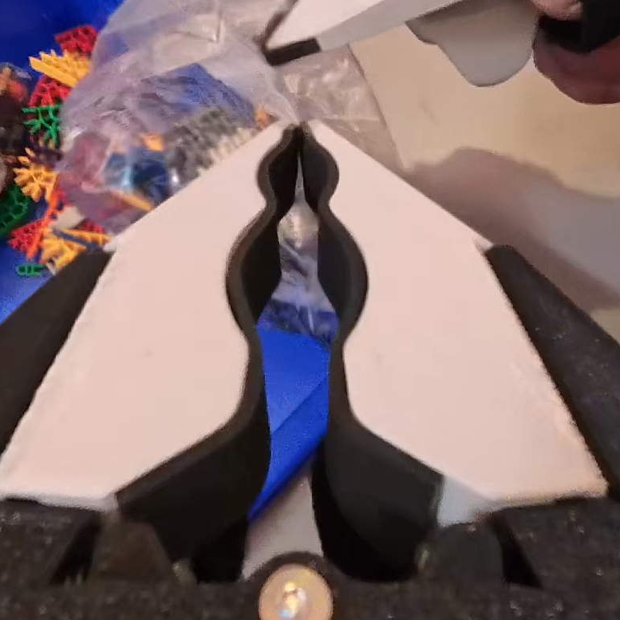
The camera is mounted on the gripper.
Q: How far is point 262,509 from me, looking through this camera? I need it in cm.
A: 29.7
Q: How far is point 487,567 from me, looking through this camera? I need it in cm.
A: 6.2
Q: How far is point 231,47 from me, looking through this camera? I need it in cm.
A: 16.8
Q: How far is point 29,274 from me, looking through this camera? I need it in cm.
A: 34.5
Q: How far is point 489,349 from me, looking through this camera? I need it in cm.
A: 8.1
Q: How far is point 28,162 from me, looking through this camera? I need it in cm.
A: 35.0
